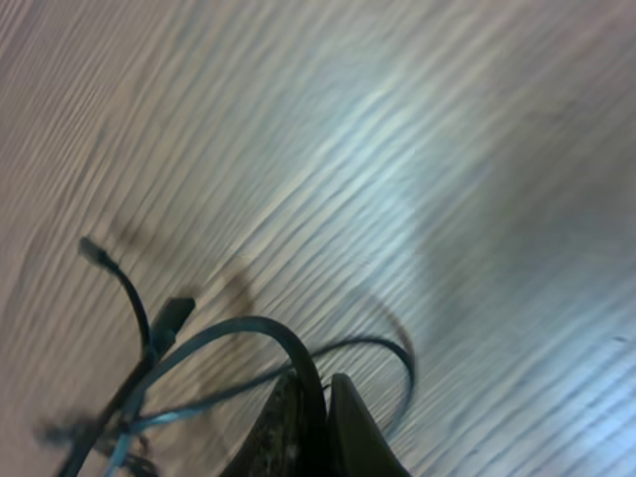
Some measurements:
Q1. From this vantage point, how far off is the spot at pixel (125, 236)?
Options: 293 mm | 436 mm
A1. 293 mm

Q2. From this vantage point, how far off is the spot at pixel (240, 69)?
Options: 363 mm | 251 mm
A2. 251 mm

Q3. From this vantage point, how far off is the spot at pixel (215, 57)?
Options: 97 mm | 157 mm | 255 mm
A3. 255 mm

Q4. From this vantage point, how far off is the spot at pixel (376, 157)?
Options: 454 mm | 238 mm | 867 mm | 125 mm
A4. 238 mm

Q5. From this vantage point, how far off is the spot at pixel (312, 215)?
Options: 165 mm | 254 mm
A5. 254 mm

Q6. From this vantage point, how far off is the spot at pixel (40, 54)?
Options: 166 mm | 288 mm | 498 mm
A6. 288 mm

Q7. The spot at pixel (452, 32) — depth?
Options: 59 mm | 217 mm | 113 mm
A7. 217 mm

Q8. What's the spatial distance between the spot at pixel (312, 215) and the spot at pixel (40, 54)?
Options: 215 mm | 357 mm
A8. 215 mm

